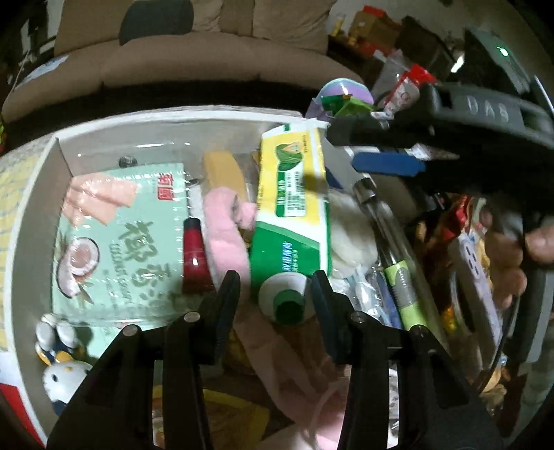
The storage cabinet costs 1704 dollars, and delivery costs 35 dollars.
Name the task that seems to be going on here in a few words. Picking an item from a cluttered bin.
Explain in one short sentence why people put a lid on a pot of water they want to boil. A lid traps heat and steam, so the water boils faster.
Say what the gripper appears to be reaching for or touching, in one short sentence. The black fingers are at a green, white and yellow package in the bin.
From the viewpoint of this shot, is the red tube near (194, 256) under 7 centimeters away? no
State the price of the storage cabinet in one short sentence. The storage cabinet costs 1704 dollars.
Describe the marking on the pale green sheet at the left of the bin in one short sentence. It has a darker green, leafy plant-like print on it.
